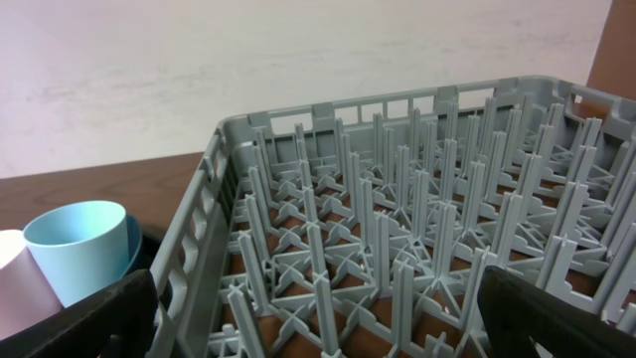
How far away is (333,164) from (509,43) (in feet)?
1.269

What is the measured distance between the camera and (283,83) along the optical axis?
0.566m

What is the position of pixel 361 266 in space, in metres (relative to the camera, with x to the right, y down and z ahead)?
(0.044, 0.085, 0.311)

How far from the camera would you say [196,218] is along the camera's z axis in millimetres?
298

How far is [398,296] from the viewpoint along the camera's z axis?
0.218 m

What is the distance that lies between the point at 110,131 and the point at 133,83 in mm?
108

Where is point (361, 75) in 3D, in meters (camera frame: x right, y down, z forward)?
(0.081, -0.181, 0.568)

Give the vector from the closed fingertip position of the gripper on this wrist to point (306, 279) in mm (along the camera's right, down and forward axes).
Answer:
(-8, 62, 211)

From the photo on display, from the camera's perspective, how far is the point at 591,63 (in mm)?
587

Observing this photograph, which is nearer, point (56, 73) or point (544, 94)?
point (544, 94)

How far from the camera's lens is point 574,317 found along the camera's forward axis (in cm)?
6.4

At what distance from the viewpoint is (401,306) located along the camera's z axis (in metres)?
0.221

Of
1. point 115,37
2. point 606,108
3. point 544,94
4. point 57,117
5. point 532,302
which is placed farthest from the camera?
point 57,117

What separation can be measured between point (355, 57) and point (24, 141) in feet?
2.032

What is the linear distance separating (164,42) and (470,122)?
19.04 inches

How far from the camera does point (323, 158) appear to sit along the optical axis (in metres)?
0.485

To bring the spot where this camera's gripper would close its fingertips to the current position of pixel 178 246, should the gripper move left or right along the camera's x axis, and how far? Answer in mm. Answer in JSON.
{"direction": "left", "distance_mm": 104}

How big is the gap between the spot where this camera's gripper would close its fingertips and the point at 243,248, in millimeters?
176

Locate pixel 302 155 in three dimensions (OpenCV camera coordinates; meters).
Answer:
(-0.017, -0.031, 0.450)

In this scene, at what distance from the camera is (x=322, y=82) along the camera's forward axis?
569 mm

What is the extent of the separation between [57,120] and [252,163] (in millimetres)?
396

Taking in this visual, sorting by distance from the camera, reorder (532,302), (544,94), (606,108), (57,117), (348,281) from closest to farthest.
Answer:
(532,302), (348,281), (606,108), (544,94), (57,117)

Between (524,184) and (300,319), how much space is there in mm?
254

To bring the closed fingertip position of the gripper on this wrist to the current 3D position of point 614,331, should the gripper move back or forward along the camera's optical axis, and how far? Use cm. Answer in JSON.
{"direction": "back", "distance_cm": 3.5}

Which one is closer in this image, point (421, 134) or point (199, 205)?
point (199, 205)

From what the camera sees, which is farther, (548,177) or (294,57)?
(294,57)

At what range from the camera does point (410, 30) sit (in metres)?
0.538
